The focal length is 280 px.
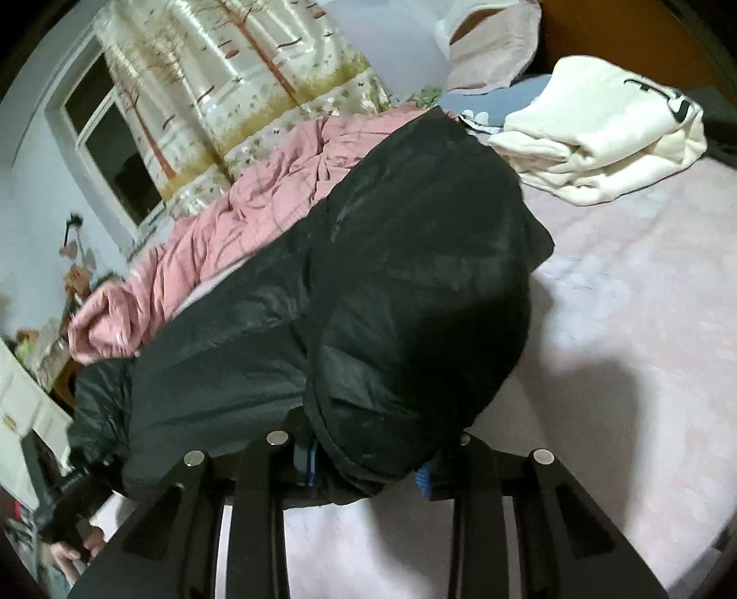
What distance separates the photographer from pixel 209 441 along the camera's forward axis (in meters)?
0.136

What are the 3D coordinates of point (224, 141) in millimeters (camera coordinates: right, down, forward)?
(-675, -793, 1027)

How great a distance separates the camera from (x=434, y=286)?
0.242 feet

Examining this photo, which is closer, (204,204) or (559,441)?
(559,441)

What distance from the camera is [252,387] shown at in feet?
0.481

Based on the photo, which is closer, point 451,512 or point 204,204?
point 451,512

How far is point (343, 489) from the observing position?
0.267 feet

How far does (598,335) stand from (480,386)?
10.3 cm

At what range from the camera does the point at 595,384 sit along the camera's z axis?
0.103 m

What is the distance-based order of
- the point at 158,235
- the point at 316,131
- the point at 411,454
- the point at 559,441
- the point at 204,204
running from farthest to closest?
1. the point at 158,235
2. the point at 204,204
3. the point at 316,131
4. the point at 559,441
5. the point at 411,454

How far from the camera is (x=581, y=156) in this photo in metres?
0.176

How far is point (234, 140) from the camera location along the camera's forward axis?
1032 millimetres

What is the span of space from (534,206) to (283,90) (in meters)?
1.255

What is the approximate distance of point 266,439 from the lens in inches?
2.95

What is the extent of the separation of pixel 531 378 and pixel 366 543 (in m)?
0.120

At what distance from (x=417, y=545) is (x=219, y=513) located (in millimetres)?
91

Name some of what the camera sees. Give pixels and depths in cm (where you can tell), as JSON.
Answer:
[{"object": "tree-print curtain", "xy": [230, 69]}, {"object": "crumpled pink quilt", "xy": [239, 216], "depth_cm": 73.2}, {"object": "folded white garment", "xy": [599, 134]}, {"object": "window", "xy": [111, 138]}]

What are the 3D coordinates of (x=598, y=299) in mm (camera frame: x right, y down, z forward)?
(141, -6, 130)
